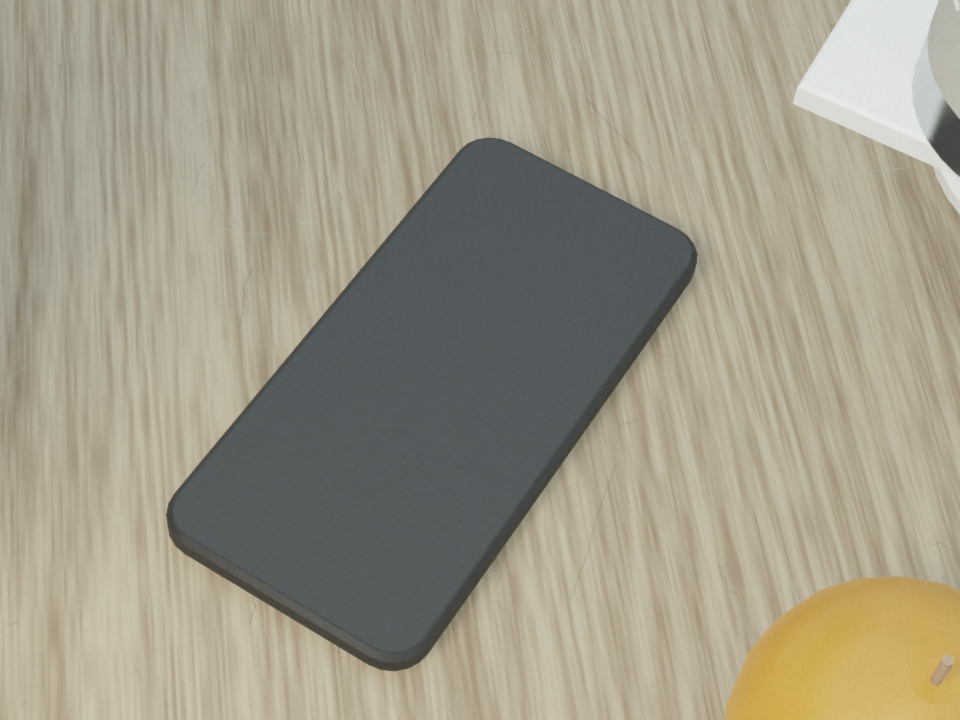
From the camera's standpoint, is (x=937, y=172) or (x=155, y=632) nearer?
(x=155, y=632)

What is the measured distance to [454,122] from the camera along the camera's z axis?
1.971 feet

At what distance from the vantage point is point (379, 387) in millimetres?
537

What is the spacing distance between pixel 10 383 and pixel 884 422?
0.779ft

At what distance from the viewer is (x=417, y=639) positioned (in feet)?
1.627

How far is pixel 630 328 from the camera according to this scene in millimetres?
553

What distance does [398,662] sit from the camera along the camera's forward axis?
0.494 meters

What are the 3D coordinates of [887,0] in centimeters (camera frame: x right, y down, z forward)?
(10.0, -8.8, 49.2)

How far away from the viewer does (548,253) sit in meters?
0.565

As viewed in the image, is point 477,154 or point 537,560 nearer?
point 537,560

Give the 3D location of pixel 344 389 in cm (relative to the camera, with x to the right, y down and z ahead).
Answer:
(-3.6, 0.8, 53.5)

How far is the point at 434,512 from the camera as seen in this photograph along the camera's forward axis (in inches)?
20.33

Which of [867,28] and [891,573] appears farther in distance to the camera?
[891,573]

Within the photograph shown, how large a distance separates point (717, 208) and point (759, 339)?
4.7 cm

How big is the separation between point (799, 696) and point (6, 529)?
8.21 inches

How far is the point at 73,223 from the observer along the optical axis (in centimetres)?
57.0

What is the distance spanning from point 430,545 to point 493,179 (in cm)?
12.1

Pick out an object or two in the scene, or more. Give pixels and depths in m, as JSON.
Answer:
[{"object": "phone", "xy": [432, 402], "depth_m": 0.535}]
